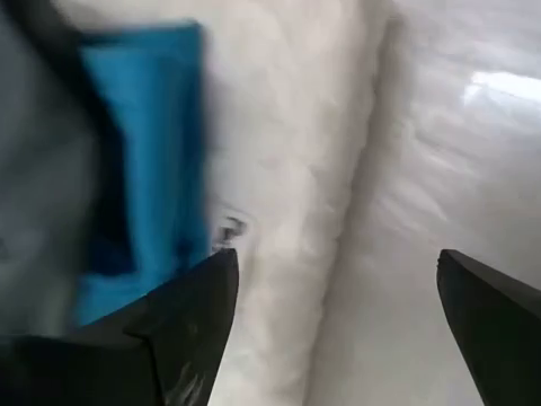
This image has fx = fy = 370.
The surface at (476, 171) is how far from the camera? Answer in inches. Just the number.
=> 4.7
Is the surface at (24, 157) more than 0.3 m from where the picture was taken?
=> No
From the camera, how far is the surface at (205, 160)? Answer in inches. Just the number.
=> 5.7
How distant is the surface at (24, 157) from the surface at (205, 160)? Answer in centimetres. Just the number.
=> 6.1
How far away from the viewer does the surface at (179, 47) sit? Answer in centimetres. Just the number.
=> 13.3
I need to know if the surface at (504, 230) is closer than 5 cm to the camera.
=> No
